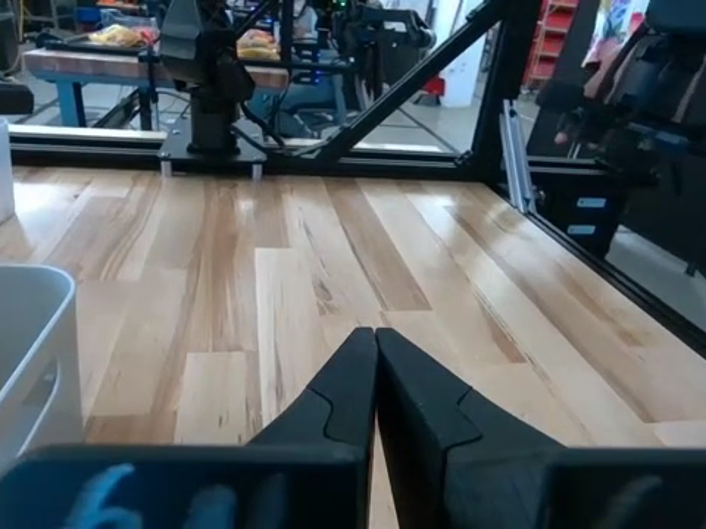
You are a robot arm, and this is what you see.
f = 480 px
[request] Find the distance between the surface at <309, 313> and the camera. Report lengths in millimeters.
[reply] 343 mm
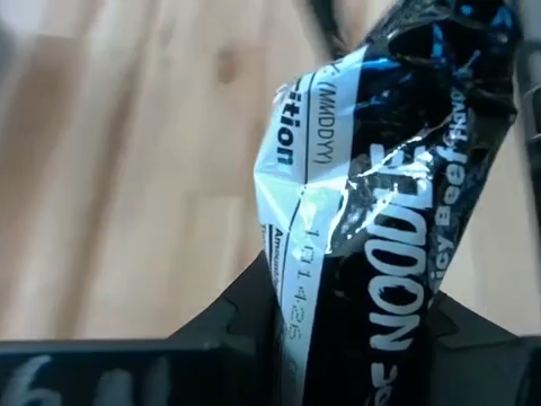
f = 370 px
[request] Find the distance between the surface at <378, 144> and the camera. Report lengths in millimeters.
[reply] 62 mm
